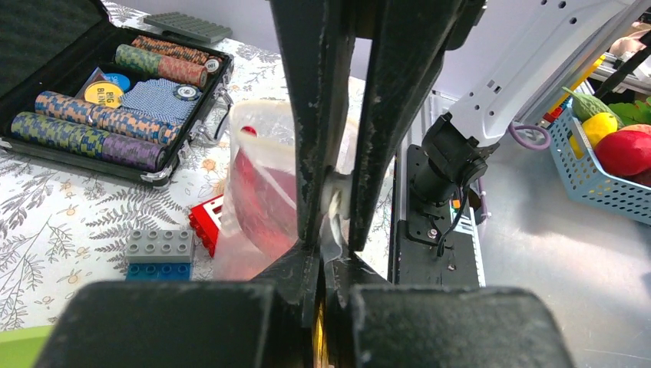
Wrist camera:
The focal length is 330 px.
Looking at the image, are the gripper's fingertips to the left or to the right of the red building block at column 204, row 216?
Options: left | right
right
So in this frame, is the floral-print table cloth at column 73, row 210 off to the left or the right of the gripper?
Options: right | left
left
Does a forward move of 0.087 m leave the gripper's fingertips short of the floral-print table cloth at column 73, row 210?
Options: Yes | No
Yes
